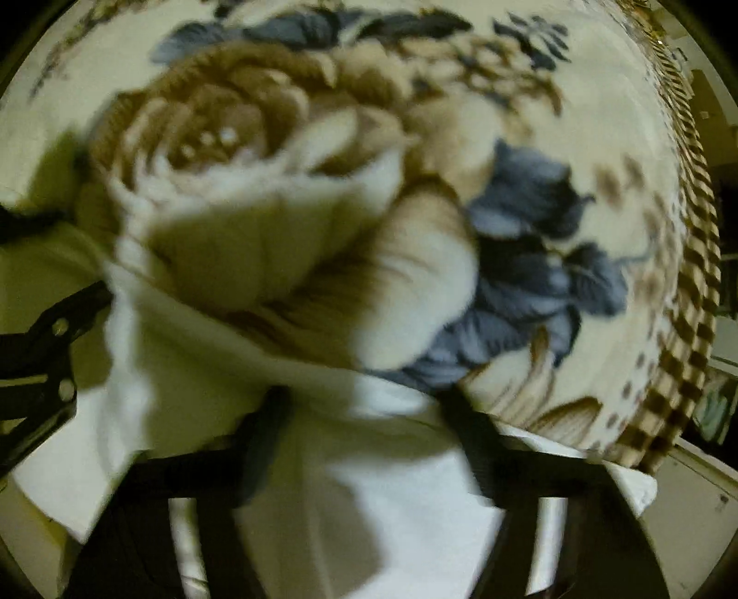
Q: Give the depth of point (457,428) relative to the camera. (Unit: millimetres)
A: About 89 mm.
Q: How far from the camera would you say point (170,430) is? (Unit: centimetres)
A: About 8.9 cm.
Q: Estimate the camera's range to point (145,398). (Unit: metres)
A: About 0.091 m.
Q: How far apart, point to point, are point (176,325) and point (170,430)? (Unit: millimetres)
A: About 45 mm.
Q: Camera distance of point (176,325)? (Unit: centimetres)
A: About 9.0 cm.
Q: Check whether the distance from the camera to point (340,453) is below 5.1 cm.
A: No.
